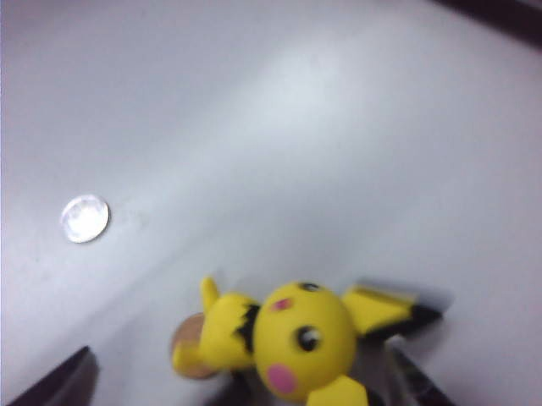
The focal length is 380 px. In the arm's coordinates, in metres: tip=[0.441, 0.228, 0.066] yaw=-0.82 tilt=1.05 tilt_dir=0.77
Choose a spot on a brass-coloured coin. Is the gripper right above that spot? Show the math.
Brass-coloured coin: at (189, 330)
Spot straight below the gripper: (244, 356)
Offset right in the picture ≈ -0.021 m
Offset up in the picture ≈ 0.010 m
Picture right, in the arm's axes = (cos(yaw), sin(yaw)) = (cos(-0.82), sin(-0.82)) = (0.682, -0.731)
Picture up, in the arm's axes = (-sin(yaw), cos(yaw)) = (0.731, 0.682)
Move = offset right · picture right + offset up · picture up = -0.021 · (0.682, -0.731) + 0.010 · (0.731, 0.682) = (-0.007, 0.022) m
New position = tip + move = (0.441, 0.228) + (-0.007, 0.022) = (0.434, 0.250) m
Length of the move = √((-0.007)² + 0.022²) = 0.023 m
Lined up (within 0.02 m)? 0.023 ≥ 0.02, so no
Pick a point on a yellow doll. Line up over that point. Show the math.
Yellow doll: at (292, 339)
Spot straight below the gripper: (244, 356)
Offset right in the picture ≈ 0.014 m
Offset up in the picture ≈ 0.003 m
Picture right, in the arm's axes = (cos(yaw), sin(yaw)) = (cos(-0.82), sin(-0.82)) = (0.682, -0.731)
Picture up, in the arm's axes = (-sin(yaw), cos(yaw)) = (0.731, 0.682)
Move = offset right · picture right + offset up · picture up = 0.014 · (0.682, -0.731) + 0.003 · (0.731, 0.682) = (0.012, -0.008) m
New position = tip + move = (0.441, 0.228) + (0.012, -0.008) = (0.453, 0.220) m
Length of the move = √(0.012² + (-0.008)²) = 0.014 m
Lined up to begin with (within 0.02 m)? 0.014 < 0.02, so yes
